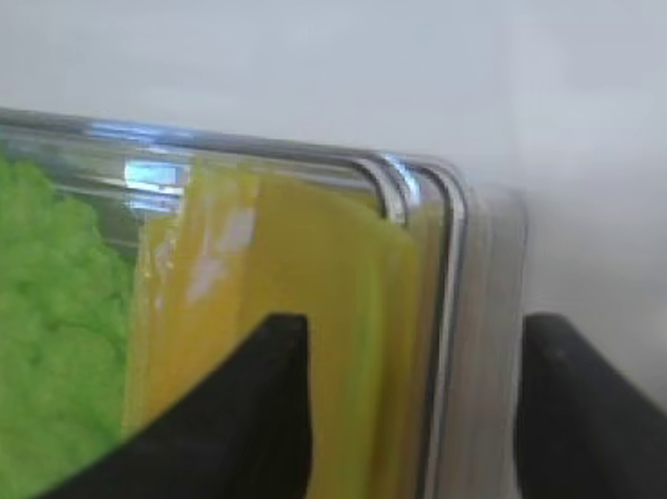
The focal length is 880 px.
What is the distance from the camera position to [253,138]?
0.764 ft

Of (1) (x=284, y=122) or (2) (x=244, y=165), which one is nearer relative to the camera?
(2) (x=244, y=165)

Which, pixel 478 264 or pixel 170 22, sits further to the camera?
pixel 170 22

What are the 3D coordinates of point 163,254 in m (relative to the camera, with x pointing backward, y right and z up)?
(-0.203, -0.038, -0.001)

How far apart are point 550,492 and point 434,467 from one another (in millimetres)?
61

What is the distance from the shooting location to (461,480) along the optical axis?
0.662ft

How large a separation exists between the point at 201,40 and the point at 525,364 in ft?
0.547

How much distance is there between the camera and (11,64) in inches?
11.28

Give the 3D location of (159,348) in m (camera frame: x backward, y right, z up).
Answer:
(-0.201, -0.038, -0.021)

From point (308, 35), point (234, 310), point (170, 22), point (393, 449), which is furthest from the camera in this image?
point (170, 22)

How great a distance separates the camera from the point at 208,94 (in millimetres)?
245

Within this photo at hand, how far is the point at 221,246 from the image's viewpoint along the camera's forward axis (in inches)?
7.40

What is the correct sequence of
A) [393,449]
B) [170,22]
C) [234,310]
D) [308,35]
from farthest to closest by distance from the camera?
1. [170,22]
2. [308,35]
3. [234,310]
4. [393,449]

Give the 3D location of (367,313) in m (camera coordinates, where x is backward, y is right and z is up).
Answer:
(-0.134, 0.005, -0.010)

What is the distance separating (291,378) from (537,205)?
106 mm

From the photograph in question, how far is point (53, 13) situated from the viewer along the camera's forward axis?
0.906 feet

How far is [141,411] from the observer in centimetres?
20.7

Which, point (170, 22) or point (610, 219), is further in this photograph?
point (170, 22)

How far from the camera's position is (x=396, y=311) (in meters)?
0.132

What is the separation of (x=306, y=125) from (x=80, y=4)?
90mm

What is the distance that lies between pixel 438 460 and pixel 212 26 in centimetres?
14.1

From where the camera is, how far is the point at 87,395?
227mm

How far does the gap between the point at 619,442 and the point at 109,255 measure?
0.535 feet
